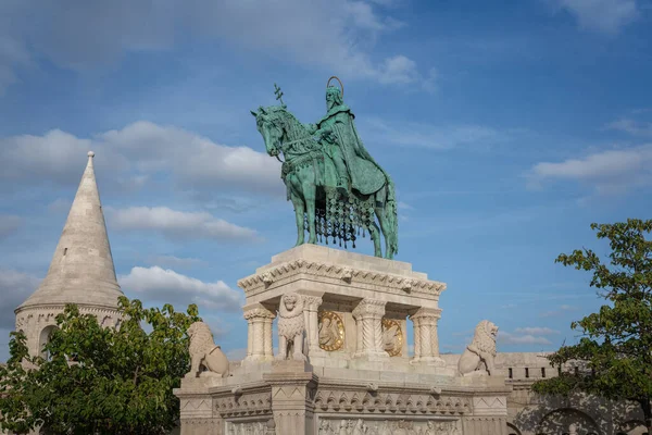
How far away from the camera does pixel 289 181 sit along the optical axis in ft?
59.3

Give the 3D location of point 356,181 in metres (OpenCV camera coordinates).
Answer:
(0.80, -0.94, 18.47)

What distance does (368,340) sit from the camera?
16.8 m

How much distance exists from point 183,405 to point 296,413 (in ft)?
13.6

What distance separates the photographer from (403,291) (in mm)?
17984

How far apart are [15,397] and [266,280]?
1348 centimetres

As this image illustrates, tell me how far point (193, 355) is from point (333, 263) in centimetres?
387

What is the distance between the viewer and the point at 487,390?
16.5m

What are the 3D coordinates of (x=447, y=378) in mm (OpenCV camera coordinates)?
(2804, 3734, 16484)

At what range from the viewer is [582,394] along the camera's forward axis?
30516 millimetres

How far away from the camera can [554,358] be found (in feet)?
84.2

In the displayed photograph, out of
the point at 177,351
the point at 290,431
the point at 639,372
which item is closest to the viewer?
the point at 290,431

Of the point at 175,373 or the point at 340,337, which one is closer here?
the point at 340,337

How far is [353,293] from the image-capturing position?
1697 cm

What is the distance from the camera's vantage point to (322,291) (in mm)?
16391

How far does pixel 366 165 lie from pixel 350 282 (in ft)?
12.0

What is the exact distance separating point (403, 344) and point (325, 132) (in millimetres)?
5856

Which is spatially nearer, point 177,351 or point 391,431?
point 391,431

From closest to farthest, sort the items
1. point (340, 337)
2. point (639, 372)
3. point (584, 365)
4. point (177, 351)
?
point (340, 337) < point (639, 372) < point (177, 351) < point (584, 365)

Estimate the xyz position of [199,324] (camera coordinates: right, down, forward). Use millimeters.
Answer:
(-2999, 2535, 16875)

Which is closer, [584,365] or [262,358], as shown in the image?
[262,358]

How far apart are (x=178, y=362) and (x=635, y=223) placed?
17.1 metres

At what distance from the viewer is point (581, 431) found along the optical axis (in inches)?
1199
